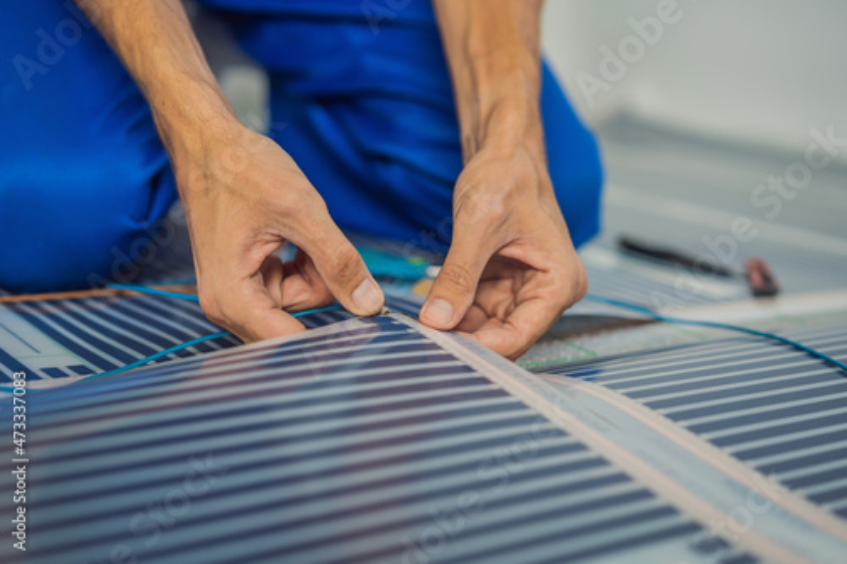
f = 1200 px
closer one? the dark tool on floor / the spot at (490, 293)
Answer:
The spot at (490, 293)
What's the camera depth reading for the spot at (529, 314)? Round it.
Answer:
Approximately 82 cm
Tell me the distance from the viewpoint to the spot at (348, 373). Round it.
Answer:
Approximately 70 cm
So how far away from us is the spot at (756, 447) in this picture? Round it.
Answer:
Approximately 70 cm
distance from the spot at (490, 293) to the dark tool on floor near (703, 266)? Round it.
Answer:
Approximately 41 cm
